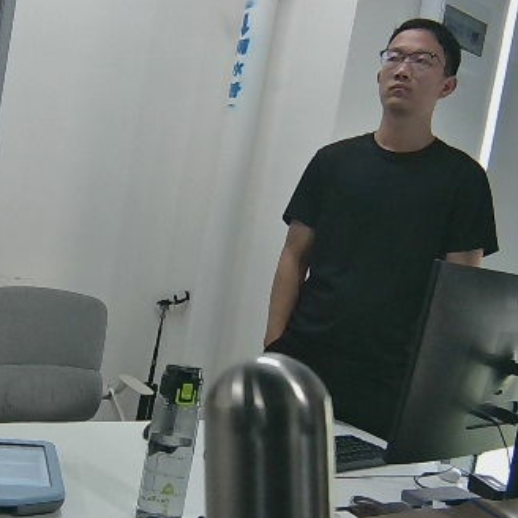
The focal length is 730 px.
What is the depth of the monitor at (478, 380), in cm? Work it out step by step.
True size: about 31.5 cm
Edges: (461, 456), (503, 272)
Apparent size = sqrt((503 - 461)^2 + (456 - 272)^2) = 189 px
Distance from the camera = focal length * true size / apparent size = 730 * 31.5 / 189 = 121.7 cm
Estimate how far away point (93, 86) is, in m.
2.641
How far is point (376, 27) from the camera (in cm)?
248.6
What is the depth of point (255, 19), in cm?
264.5
